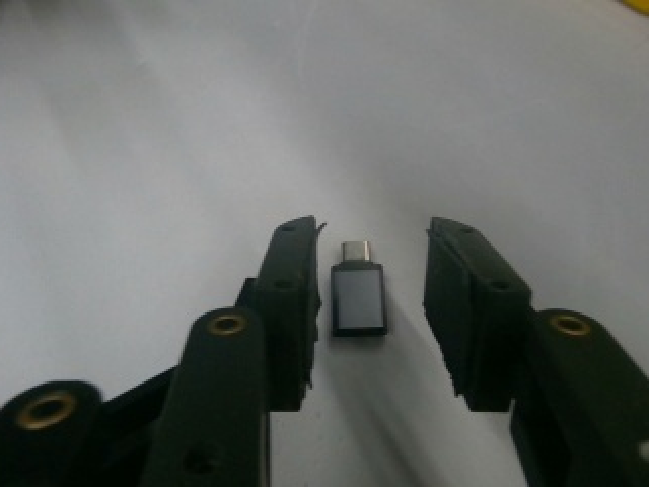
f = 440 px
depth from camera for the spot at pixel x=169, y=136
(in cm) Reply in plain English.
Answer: Close to 15.3 centimeters.
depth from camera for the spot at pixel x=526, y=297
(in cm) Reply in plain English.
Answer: Close to 7.0 centimeters.
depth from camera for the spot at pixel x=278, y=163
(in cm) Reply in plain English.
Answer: Close to 14.5 centimeters.
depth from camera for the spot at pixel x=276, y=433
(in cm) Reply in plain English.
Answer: Close to 10.5 centimeters.
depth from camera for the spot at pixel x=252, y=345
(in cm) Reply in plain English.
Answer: Close to 6.5 centimeters.
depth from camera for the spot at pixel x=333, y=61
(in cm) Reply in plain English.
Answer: Close to 16.8 centimeters.
